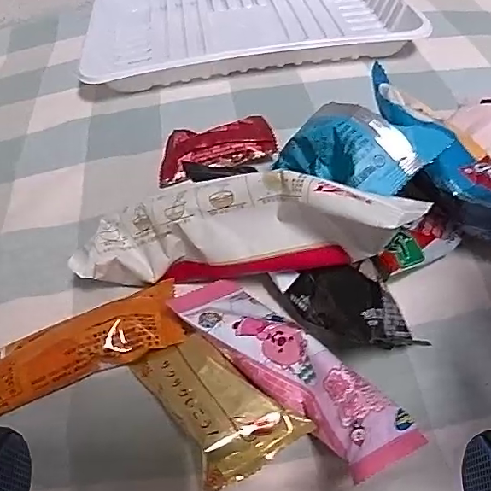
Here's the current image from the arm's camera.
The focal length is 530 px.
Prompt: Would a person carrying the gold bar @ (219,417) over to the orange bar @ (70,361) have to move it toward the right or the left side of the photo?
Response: left

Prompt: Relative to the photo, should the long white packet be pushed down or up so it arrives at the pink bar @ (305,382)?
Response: down

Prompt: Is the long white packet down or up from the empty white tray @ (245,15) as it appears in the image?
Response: down

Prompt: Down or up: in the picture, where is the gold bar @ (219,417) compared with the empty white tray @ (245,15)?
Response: down

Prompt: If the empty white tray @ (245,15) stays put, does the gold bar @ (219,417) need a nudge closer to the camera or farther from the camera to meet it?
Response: farther

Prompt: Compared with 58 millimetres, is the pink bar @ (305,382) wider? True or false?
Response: False

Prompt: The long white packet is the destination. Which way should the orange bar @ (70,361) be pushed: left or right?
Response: right

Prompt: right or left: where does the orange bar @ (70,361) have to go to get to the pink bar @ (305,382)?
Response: right

